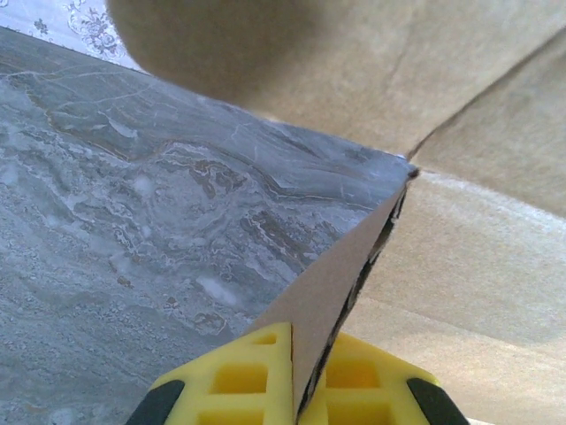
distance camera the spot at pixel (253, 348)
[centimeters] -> 7.5
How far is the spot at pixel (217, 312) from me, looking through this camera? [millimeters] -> 248
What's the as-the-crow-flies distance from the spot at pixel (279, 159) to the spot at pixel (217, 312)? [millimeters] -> 196
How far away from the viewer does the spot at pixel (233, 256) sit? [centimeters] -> 28.3
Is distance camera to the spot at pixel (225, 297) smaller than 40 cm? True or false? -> true
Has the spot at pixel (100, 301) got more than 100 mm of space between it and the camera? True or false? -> true
